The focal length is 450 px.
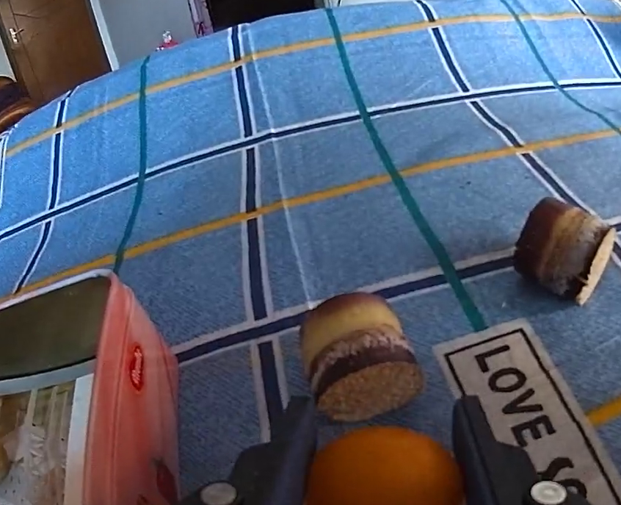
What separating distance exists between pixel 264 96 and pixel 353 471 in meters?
0.270

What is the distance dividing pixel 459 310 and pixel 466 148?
12.0 centimetres

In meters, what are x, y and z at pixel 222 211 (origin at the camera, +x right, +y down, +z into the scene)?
(-0.049, -0.023, 0.242)

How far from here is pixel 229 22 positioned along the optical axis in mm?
1801

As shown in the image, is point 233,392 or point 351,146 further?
point 351,146

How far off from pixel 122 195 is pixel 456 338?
233 millimetres

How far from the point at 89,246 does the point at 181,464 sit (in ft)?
0.535

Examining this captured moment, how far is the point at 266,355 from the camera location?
0.163m

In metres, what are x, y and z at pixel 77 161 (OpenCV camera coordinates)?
(-0.180, -0.072, 0.306)

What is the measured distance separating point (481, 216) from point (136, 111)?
26.0 centimetres

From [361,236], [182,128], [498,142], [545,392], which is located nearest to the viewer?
[545,392]

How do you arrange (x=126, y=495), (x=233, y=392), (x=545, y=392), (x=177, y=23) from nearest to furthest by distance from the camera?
(x=126, y=495), (x=545, y=392), (x=233, y=392), (x=177, y=23)

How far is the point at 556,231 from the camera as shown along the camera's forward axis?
0.141 meters

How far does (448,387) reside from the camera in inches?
5.38

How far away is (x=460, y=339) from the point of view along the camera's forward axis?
0.150m

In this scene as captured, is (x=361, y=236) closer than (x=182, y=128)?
Yes

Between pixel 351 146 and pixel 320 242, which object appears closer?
pixel 320 242

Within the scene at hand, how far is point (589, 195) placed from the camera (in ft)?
0.638

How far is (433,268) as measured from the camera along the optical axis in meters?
0.178

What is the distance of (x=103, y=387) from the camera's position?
111 millimetres

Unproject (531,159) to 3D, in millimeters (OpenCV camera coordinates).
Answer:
(122, -55, 226)

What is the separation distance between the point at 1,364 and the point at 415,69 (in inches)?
12.60

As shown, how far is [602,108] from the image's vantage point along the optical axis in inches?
10.29
